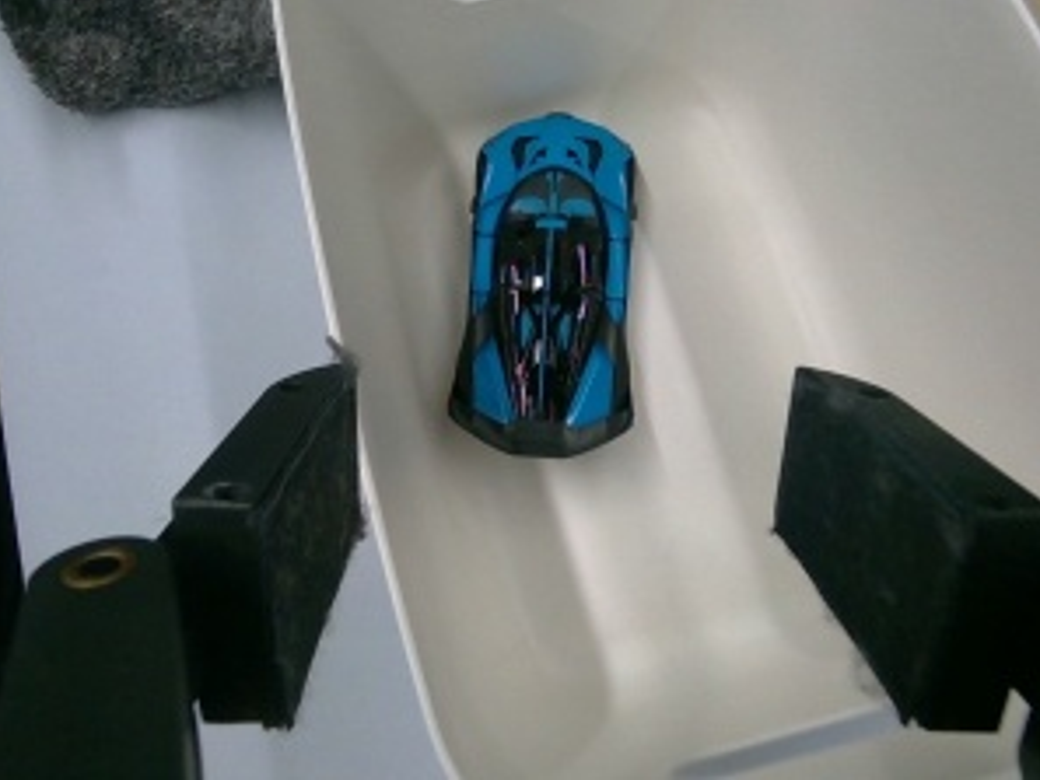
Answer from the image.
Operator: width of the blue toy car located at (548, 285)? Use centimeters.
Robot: Around 6.2cm across.
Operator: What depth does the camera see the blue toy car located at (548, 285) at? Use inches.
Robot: That's 11.6in.
